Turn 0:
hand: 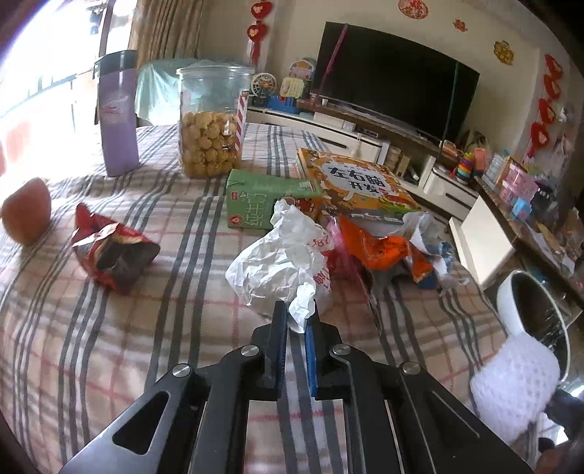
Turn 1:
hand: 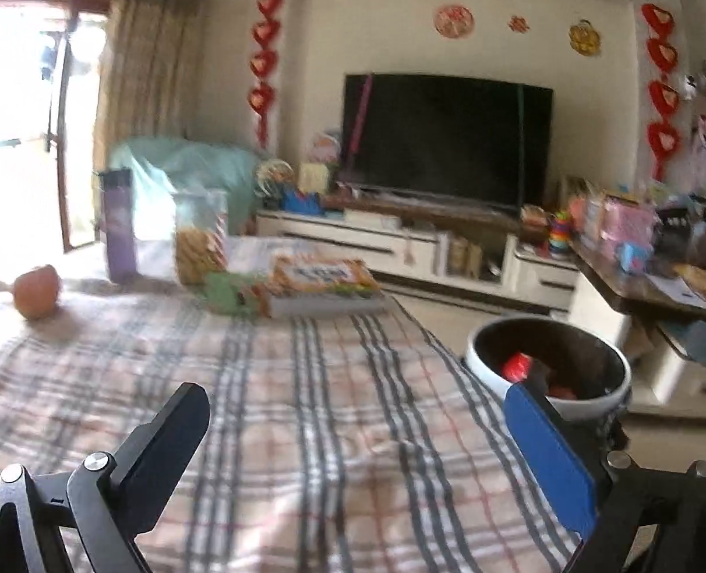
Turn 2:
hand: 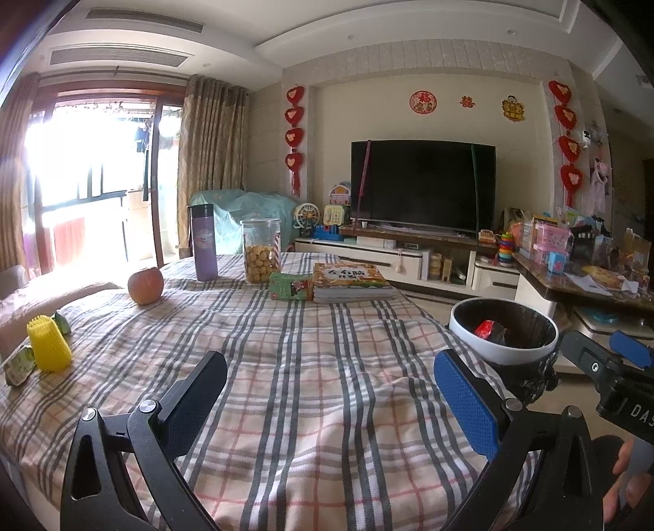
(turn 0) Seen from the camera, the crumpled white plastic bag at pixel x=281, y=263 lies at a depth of 12.3 cm.
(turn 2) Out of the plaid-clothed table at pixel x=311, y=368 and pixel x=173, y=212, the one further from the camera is pixel x=173, y=212.
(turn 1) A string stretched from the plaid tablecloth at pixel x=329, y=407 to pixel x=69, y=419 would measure 25.5 cm.
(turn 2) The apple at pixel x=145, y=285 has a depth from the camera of 45.0 cm.
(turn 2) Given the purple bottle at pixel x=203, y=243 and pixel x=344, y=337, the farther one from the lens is the purple bottle at pixel x=203, y=243.
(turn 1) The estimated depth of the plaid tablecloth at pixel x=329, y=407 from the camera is 31.4 cm.
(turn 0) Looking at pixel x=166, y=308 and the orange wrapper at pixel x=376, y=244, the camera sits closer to pixel x=166, y=308.
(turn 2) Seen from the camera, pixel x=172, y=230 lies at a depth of 229.0 cm.
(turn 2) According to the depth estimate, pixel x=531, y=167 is 142.4 cm from the camera.
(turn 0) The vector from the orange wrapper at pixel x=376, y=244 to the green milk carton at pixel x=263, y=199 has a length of 10.5 cm.
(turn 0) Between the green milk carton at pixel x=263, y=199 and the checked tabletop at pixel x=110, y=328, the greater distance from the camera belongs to the green milk carton.
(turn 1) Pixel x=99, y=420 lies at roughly 25.5 cm from the camera.
